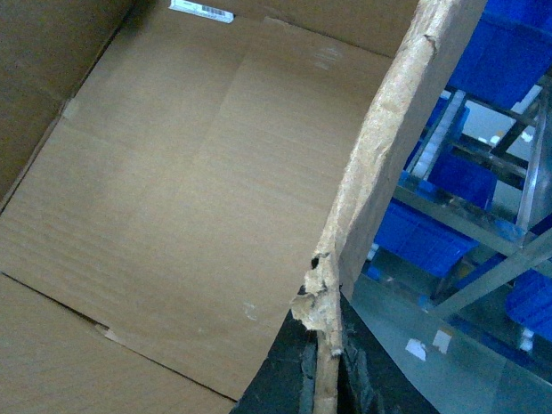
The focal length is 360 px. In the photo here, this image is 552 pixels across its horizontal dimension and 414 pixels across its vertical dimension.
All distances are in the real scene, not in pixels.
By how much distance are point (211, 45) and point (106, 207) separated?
17.5 centimetres

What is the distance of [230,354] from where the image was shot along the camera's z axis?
254mm

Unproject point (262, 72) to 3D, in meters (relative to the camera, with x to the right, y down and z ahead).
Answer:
(-0.012, -0.119, 0.318)

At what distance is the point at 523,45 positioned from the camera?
30.14 inches

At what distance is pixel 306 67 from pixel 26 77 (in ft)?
0.751

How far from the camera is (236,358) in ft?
0.829

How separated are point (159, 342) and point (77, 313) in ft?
0.238

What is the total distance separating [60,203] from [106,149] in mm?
59

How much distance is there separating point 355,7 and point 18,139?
295 millimetres

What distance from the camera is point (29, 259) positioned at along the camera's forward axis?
289mm

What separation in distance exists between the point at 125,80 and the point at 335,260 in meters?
0.324

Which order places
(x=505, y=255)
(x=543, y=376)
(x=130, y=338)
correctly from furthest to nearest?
(x=543, y=376) > (x=505, y=255) > (x=130, y=338)

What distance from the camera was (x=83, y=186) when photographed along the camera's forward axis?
12.08 inches

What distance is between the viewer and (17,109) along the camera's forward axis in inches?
11.62

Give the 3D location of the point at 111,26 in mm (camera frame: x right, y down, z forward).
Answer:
(-156, -172, 346)

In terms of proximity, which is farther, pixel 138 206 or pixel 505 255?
pixel 505 255

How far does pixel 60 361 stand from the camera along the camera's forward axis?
0.210m

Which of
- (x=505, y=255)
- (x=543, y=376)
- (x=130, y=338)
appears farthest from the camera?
(x=543, y=376)

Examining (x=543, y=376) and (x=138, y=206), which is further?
(x=543, y=376)

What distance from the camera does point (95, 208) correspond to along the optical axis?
0.299 meters

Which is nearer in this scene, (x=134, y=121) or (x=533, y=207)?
(x=134, y=121)

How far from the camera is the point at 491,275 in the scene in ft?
2.187

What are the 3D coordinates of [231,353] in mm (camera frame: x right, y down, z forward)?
(-31, 105, 254)
